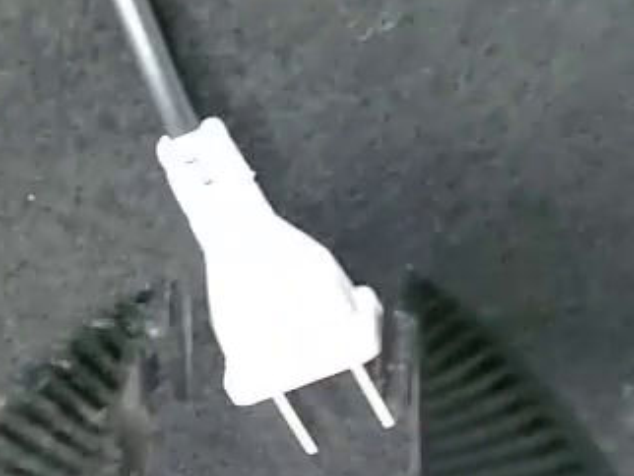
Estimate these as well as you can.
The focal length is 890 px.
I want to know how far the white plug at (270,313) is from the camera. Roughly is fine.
12 cm
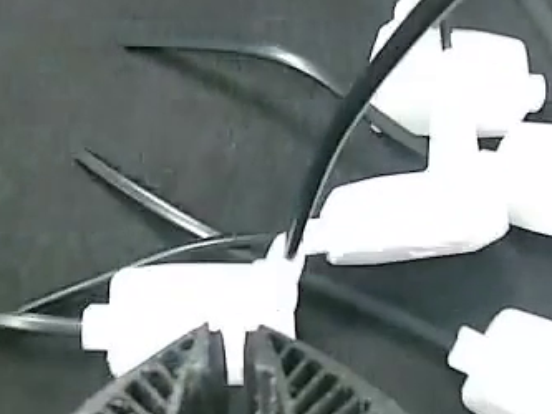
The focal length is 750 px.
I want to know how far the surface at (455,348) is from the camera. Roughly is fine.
21 cm
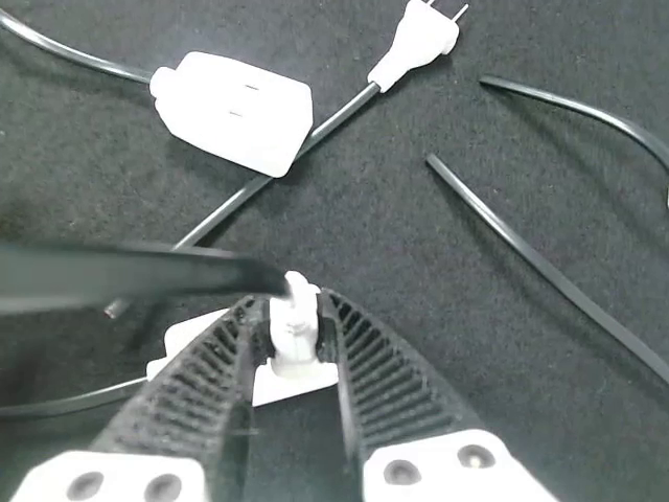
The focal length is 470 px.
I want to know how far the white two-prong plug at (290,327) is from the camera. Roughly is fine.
12 cm
